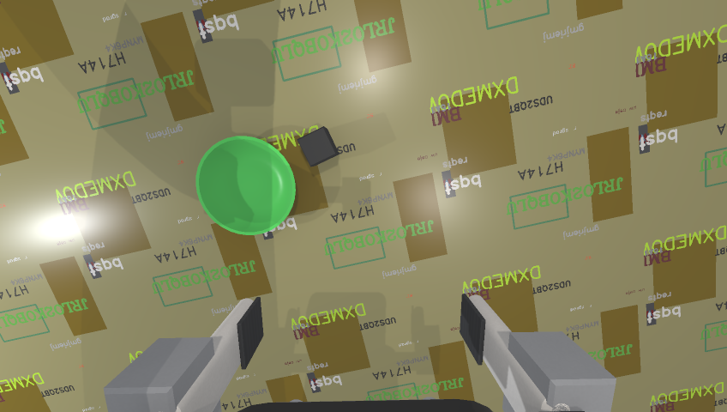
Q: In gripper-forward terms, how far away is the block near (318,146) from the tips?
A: 133 mm.
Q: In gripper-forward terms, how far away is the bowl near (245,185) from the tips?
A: 158 mm.
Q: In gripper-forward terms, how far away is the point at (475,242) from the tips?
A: 159 mm.
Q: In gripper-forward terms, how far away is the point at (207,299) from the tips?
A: 164 mm.
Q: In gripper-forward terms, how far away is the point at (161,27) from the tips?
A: 162 mm.
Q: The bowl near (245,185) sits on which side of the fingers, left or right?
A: Left.
